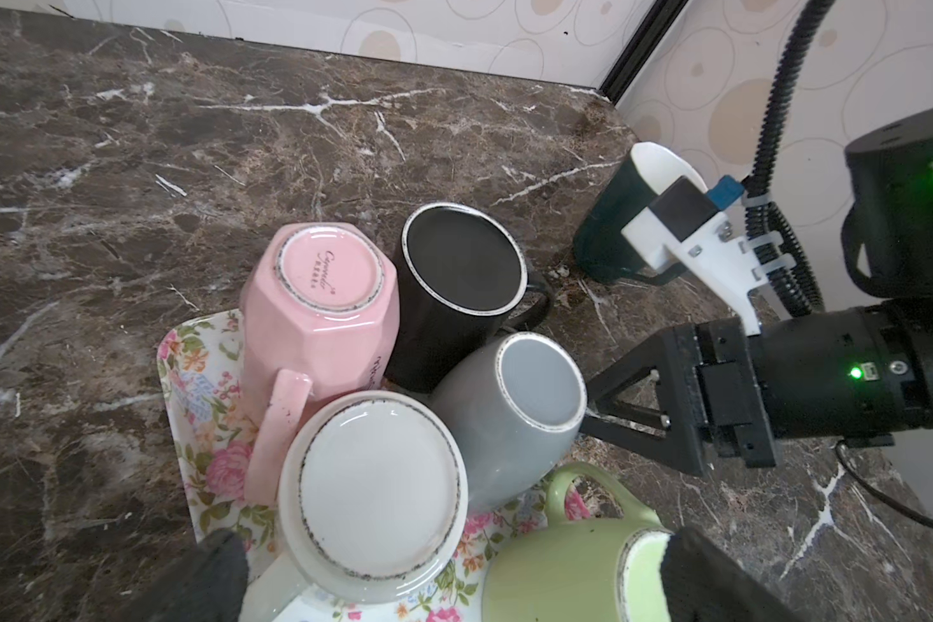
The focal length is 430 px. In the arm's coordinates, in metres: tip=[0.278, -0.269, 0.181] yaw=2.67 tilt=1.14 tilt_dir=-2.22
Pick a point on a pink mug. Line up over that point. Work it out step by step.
Pink mug: at (322, 319)
Spot straight below the gripper: (361, 600)
Error right in the image ≈ -0.034 m
Error up in the image ≈ 0.091 m
Image right, in the arm's axes = (cos(yaw), sin(yaw)) = (cos(2.67), sin(2.67)) = (-0.891, 0.454)
Image up, in the arm's axes = (-sin(yaw), cos(yaw)) = (-0.454, -0.891)
Move = error right · image right + error up · image up = -0.034 · (-0.891, 0.454) + 0.091 · (-0.454, -0.891) = (-0.011, -0.097) m
Target = tip + move = (0.278, -0.269) + (-0.011, -0.097) = (0.267, -0.366) m
Length of the move = √((-0.011)² + (-0.097)²) = 0.098 m
Lined up before the move (within 0.02 m)? 0.098 ≥ 0.02, so no
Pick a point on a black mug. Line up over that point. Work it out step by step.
Black mug: at (461, 299)
Spot straight below the gripper: (361, 600)
Error right in the image ≈ 0.034 m
Error up in the image ≈ 0.129 m
Image right, in the arm's axes = (cos(yaw), sin(yaw)) = (cos(2.67), sin(2.67)) = (-0.891, 0.454)
Image up, in the arm's axes = (-sin(yaw), cos(yaw)) = (-0.454, -0.891)
Move = error right · image right + error up · image up = 0.034 · (-0.891, 0.454) + 0.129 · (-0.454, -0.891) = (-0.089, -0.100) m
Target = tip + move = (0.278, -0.269) + (-0.089, -0.100) = (0.189, -0.369) m
Length of the move = √((-0.089)² + (-0.100)²) = 0.134 m
Lined up before the move (within 0.02 m)? 0.134 ≥ 0.02, so no
